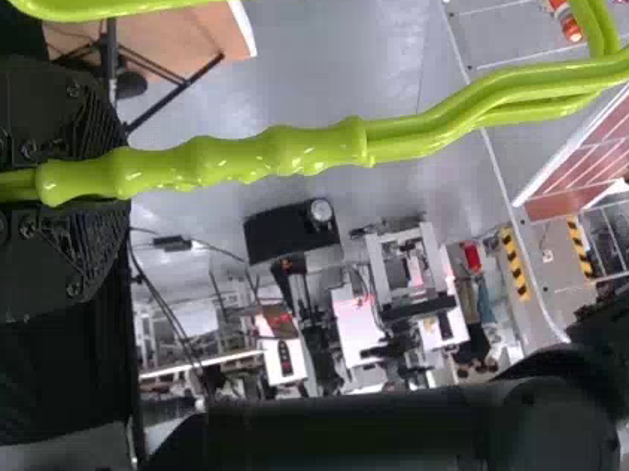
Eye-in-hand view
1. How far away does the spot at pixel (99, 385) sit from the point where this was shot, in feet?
About 4.0 ft.
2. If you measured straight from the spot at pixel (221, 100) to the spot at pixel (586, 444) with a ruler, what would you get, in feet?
About 6.5 ft.
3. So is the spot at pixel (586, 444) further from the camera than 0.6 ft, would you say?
Yes.
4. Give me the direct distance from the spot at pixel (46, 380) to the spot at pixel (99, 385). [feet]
About 0.4 ft.
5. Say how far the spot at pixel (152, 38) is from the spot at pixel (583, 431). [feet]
About 4.6 ft.
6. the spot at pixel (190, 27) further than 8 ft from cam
No.
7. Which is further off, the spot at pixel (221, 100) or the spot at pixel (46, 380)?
The spot at pixel (221, 100).
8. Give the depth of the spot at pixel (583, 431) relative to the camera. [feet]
About 1.1 ft.
